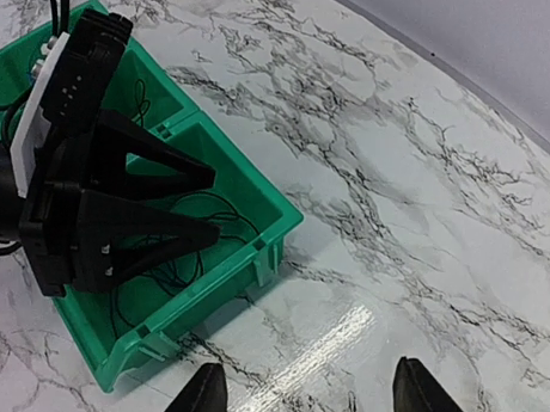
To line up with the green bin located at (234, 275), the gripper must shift left.
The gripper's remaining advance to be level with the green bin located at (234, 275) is 5 in.
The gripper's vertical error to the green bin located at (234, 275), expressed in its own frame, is 3 in down.
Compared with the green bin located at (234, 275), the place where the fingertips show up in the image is lower.
